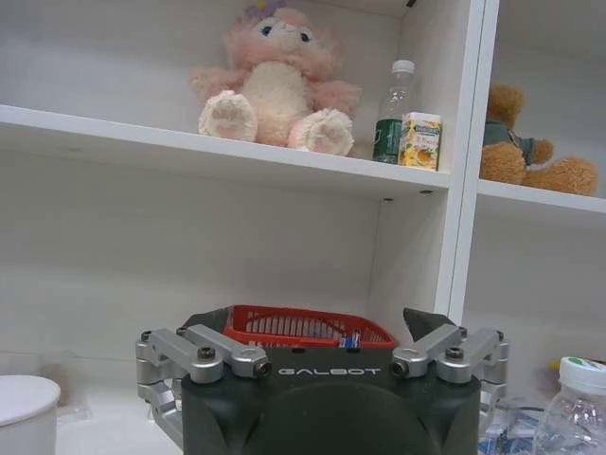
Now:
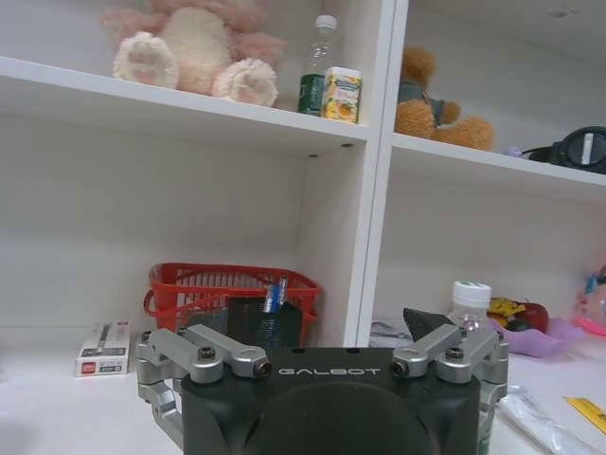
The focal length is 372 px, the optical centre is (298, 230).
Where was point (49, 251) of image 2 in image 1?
[134, 289]
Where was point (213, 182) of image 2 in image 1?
[286, 226]
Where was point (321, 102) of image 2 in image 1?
[398, 148]
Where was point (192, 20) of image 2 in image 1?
[271, 74]
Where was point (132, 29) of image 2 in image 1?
[216, 86]
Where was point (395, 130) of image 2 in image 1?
[480, 176]
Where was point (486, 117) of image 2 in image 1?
[585, 153]
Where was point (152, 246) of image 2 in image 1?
[226, 288]
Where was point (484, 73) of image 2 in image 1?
[581, 106]
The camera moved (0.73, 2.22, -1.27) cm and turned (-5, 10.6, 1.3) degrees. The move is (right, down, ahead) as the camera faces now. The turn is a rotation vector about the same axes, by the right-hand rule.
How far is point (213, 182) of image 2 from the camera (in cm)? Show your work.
In image 1: (286, 226)
Lens distortion: small
With the camera's turn undone = (286, 226) rotated by (5, -10.6, -1.3) degrees = (215, 194)
Parallax in y = 194 - 182 = 12 px
Pixels from centre = 194 - 230 = -36 px
Depth = (focal length × move down - pixels from centre × move ahead) / parallax = (372 × 2.22 - (-36) × (-1.27)) / 12 = (825.84 - 45.72) / 12 = 780.12 / 12 = 65.0 cm
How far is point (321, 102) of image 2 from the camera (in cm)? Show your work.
In image 1: (398, 148)
Lens distortion: small
With the camera's turn undone = (398, 148) rotated by (5, -10.6, -1.3) degrees = (326, 115)
Parallax in y = 115 - 102 = 13 px
Pixels from centre = 115 - 230 = -115 px
Depth = (focal length × move down - pixels from centre × move ahead) / parallax = (372 × 2.22 - (-115) × (-1.27)) / 13 = (825.84 - 146.05) / 13 = 679.79 / 13 = 52.3 cm
